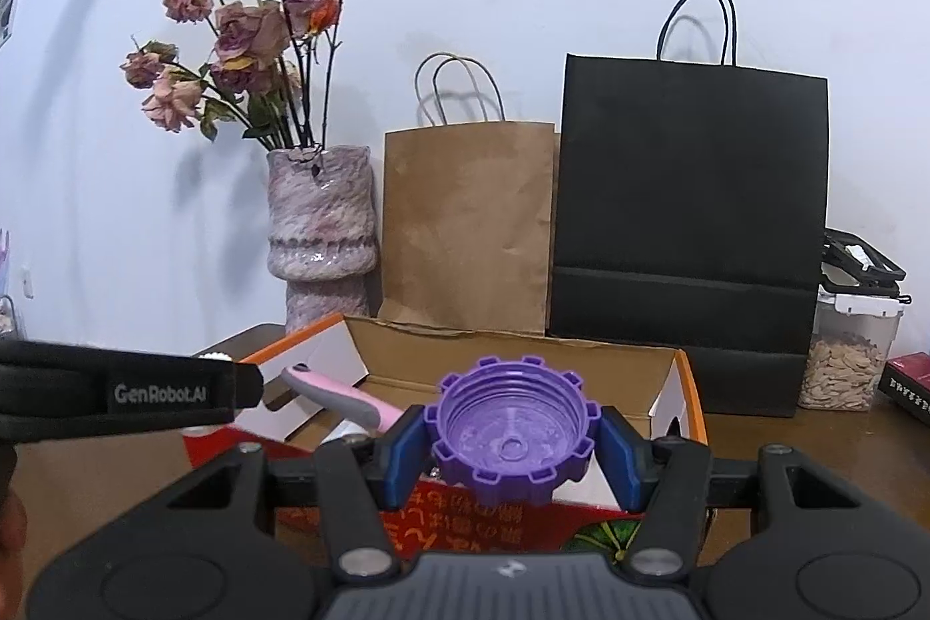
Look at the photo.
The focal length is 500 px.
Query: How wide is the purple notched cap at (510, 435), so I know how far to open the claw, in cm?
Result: I'd estimate 4.6 centimeters.
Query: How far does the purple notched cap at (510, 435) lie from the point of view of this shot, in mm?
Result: Depth: 144 millimeters.
